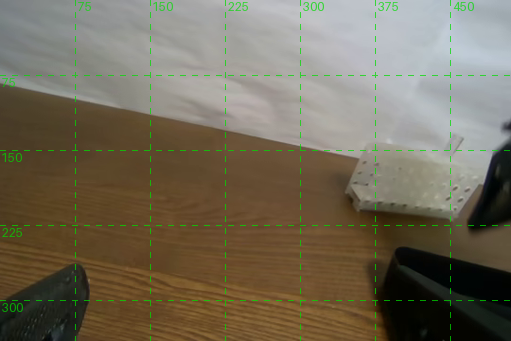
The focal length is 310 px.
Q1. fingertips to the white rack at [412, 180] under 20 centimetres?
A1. No

